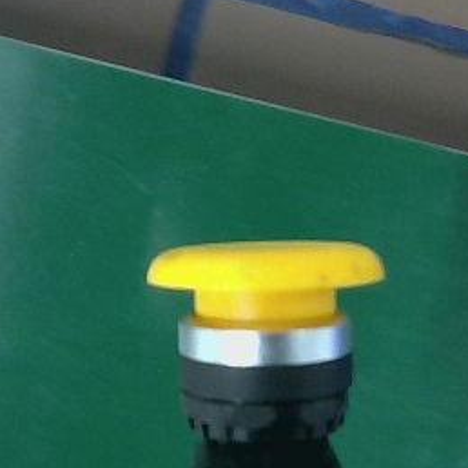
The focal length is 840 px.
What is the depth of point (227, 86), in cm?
31.0
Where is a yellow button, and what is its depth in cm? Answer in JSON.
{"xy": [251, 283], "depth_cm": 12.9}
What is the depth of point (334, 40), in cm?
30.5
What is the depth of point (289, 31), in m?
0.30
